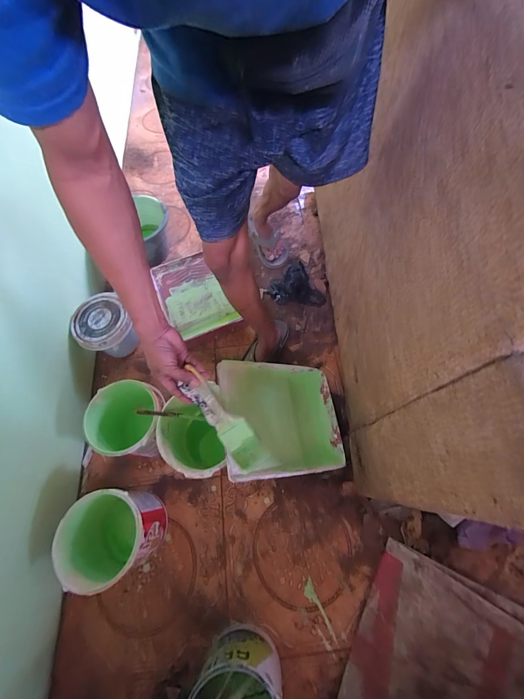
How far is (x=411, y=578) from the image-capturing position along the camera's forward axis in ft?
2.380

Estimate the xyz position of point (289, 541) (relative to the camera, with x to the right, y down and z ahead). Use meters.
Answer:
(0.074, 0.507, 0.780)

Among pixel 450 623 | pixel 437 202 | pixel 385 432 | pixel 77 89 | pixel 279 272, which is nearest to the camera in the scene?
pixel 77 89

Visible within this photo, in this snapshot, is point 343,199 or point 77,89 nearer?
point 77,89

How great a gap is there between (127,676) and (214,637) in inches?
8.41

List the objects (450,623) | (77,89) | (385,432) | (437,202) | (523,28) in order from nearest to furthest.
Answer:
(77,89)
(523,28)
(437,202)
(385,432)
(450,623)

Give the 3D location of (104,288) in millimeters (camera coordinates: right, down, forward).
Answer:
(-589, -230, 1101)

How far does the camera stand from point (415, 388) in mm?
484

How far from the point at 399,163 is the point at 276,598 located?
39.48 inches

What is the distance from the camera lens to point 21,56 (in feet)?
0.616

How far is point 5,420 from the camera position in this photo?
0.658 meters

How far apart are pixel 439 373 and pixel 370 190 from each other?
46.2 centimetres

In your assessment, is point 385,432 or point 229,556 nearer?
point 385,432

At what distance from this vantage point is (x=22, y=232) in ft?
2.417

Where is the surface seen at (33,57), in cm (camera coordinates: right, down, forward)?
(-14.9, -19.0, 19.0)

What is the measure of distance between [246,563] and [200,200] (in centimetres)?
85.1

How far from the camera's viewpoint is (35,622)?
0.667m

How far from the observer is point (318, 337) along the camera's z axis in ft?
3.341

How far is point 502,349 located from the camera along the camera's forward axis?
0.314 metres

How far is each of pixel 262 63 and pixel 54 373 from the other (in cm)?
84.4

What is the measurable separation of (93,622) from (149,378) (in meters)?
0.633

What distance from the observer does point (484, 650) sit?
0.676 meters

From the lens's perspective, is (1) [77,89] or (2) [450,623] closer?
(1) [77,89]
